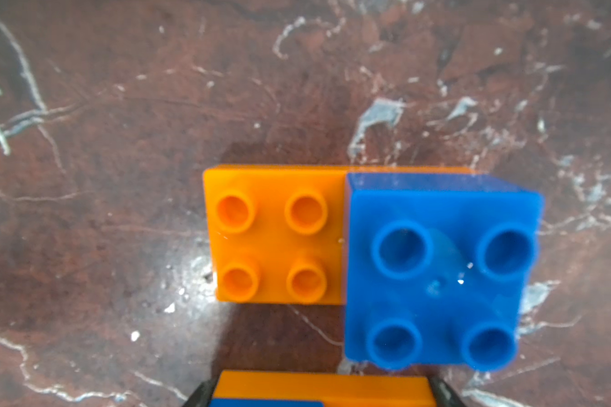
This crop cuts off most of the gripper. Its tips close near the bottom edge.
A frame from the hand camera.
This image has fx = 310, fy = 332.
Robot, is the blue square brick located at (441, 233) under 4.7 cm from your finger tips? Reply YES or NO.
NO.
